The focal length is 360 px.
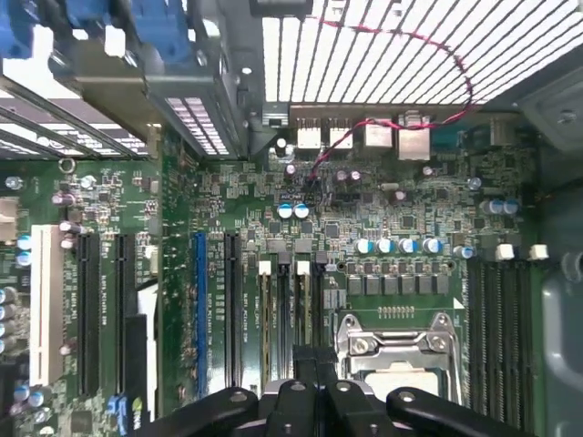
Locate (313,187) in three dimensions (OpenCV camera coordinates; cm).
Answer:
(1.4, -2.2, 21.4)

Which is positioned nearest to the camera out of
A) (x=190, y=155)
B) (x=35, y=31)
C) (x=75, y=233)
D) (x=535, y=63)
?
(x=35, y=31)

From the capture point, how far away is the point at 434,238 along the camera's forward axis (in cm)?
20.9

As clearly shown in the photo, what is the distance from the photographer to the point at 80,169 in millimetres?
209

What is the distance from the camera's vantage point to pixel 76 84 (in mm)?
105

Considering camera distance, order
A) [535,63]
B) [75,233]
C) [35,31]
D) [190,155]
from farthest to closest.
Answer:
[75,233], [190,155], [535,63], [35,31]

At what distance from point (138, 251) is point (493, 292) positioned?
211 mm

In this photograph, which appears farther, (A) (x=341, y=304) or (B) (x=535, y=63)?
(A) (x=341, y=304)

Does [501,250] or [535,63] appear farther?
[501,250]

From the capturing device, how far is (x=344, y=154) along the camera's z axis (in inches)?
8.32

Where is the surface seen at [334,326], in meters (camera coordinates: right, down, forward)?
(0.026, 0.059, 0.209)

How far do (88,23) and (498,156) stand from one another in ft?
0.73

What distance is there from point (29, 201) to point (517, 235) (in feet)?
0.95

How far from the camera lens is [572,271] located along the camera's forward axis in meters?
0.20

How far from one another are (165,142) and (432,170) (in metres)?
0.14

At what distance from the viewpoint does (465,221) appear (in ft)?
0.71

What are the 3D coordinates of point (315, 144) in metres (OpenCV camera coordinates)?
(0.014, -0.044, 0.200)

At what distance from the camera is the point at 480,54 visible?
0.13 metres

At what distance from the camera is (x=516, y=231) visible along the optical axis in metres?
0.22

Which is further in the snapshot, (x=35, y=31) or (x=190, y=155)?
(x=190, y=155)

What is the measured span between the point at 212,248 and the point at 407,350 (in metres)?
0.13

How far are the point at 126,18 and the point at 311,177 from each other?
130 mm

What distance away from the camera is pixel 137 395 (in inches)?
5.44
